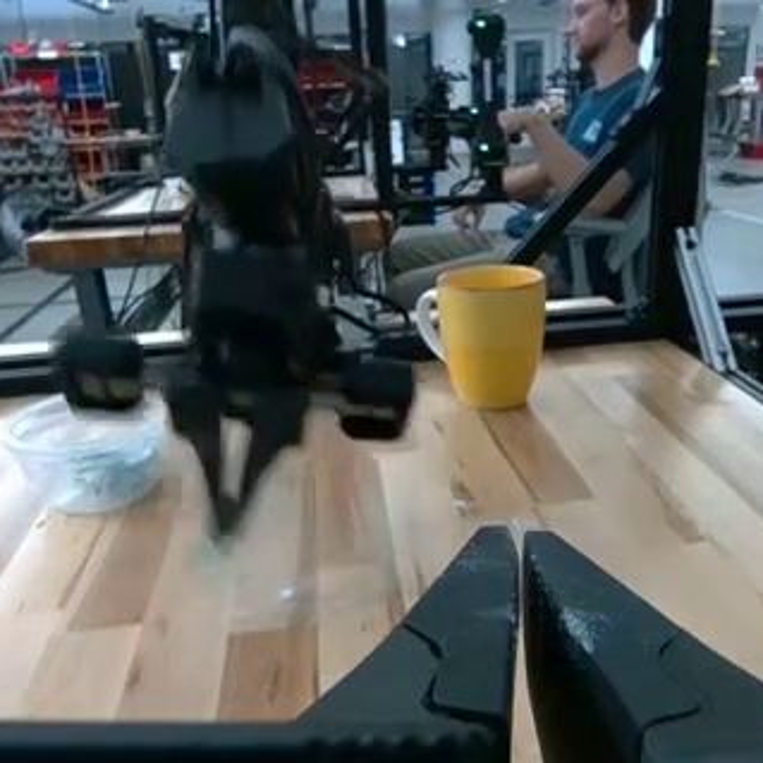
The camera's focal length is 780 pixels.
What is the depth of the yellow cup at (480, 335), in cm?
63.6
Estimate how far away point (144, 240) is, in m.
1.40
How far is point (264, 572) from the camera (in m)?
0.43
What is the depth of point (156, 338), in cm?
79.5
